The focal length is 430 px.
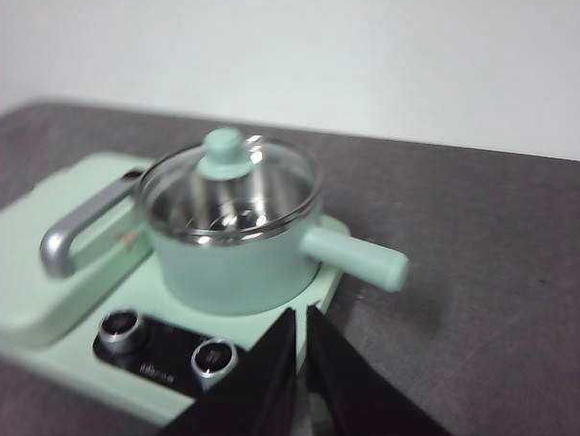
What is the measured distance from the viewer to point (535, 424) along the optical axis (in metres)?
0.335

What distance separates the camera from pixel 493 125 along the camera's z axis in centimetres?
67.3

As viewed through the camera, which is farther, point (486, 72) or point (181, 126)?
point (181, 126)

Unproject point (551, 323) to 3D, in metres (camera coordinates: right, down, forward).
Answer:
(0.253, 0.102, 0.412)

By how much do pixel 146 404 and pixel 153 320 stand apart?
0.246ft

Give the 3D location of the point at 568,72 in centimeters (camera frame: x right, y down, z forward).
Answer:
(39.1, -20.4, 59.7)

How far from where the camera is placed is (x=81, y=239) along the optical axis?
0.388 metres

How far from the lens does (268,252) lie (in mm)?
331

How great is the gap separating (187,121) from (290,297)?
22.68 inches

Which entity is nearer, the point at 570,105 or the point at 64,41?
the point at 570,105

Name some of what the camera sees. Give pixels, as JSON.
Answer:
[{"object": "lid", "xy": [230, 186]}]

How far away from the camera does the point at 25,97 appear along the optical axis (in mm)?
1034

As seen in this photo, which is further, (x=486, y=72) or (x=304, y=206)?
(x=486, y=72)

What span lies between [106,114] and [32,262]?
601 millimetres

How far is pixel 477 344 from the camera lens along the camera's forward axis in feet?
1.303

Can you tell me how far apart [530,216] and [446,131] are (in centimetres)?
21.9

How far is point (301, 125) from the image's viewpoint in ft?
2.636

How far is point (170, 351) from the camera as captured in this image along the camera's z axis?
339 mm
